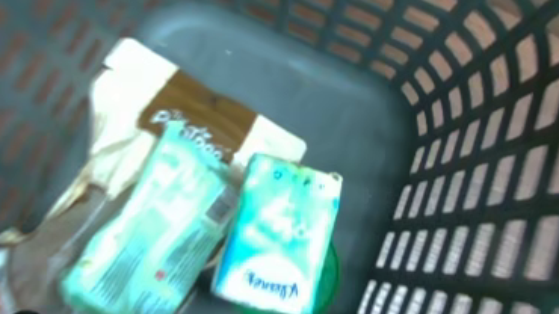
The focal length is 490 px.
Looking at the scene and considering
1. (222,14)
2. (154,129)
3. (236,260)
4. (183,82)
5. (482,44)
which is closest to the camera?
(236,260)

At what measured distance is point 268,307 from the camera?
24.5 centimetres

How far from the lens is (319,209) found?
256 millimetres

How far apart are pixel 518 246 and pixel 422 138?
0.548ft

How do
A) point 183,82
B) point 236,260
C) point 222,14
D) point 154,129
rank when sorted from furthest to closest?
1. point 222,14
2. point 183,82
3. point 154,129
4. point 236,260

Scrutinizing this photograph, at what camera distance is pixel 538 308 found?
173 mm

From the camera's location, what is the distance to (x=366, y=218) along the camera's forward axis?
1.205ft

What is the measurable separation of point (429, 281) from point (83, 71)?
25.1 cm

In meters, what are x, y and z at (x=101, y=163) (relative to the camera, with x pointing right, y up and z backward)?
(-0.114, -0.004, -0.319)

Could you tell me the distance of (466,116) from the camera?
305 mm

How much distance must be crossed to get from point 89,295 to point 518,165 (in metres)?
0.237

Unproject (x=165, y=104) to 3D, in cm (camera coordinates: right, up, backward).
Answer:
(-7.8, 3.6, -34.1)

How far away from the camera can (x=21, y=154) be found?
29.5cm

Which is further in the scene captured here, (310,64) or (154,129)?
(310,64)

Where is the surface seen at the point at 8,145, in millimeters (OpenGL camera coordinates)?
(-153, 6, -280)

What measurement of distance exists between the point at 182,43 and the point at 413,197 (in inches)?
8.28

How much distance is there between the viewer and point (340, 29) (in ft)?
1.149

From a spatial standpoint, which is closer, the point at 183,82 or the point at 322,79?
the point at 183,82

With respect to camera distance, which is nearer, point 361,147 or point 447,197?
point 447,197

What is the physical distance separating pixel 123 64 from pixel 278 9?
0.118 meters

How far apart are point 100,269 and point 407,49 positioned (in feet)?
0.789

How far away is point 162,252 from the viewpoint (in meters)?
0.303

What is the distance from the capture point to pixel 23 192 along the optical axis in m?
0.313
